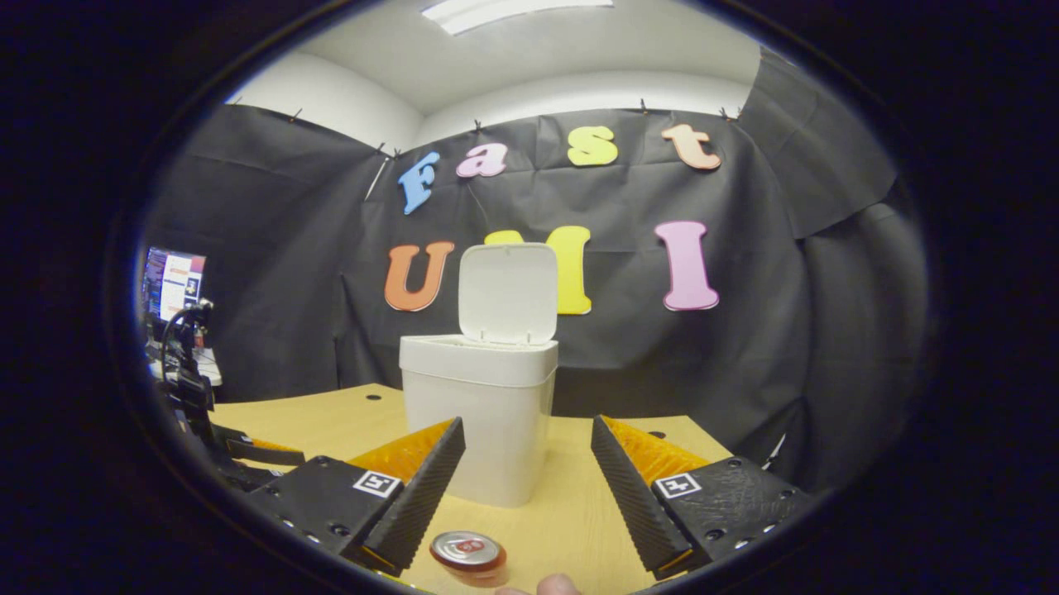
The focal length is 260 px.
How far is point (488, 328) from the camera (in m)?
0.481
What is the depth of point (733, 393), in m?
0.563
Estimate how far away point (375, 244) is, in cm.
103.2
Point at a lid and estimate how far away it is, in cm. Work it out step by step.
Pixel: (509, 271)
Edges: (458, 293), (557, 293)
Size in pixels = 557 - 458 = 99 px
True size ≈ 18.8 cm
Depth = focal length × true size / size in pixels = 260 × 18.8 / 99 = 49.4 cm
